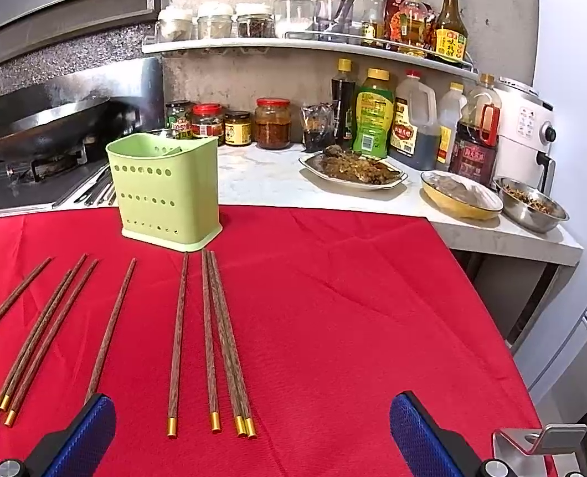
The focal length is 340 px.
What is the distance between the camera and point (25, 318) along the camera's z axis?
0.29m

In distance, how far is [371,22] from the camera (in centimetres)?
69.4

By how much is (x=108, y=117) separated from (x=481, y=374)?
1037 mm

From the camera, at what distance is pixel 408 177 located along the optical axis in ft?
2.56

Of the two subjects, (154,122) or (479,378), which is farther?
(154,122)

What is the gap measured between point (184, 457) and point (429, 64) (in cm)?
88.0

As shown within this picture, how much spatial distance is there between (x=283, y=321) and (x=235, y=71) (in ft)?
2.44

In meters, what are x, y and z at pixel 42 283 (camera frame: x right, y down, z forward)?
(-0.320, 0.045, 0.350)

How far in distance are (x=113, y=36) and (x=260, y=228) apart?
0.75m

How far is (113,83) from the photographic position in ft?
2.62

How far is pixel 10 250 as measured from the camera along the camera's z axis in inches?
16.13

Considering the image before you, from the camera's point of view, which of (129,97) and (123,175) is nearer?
(123,175)

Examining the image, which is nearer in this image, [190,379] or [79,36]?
[190,379]

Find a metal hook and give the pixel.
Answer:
(535, 441)

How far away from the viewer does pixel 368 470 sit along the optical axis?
0.20m

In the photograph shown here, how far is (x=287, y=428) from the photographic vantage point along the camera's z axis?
0.23 m

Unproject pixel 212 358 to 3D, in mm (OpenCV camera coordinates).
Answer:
(-71, 105, 281)

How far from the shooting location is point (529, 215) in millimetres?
619
